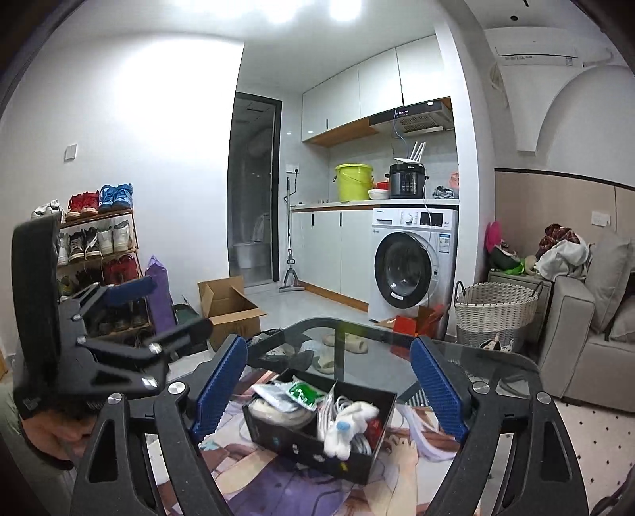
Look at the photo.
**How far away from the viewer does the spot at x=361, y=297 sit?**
193.9 cm

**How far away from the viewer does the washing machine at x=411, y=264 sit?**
149.1 cm

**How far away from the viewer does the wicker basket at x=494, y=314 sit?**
88.8 cm

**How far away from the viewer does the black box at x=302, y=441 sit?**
22.6 cm

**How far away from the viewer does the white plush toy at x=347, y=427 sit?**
22.1 cm

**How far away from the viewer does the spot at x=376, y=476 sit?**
22.0 cm

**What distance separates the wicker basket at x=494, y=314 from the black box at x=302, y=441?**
100.7 cm

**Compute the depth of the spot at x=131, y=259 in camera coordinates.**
97.7 cm

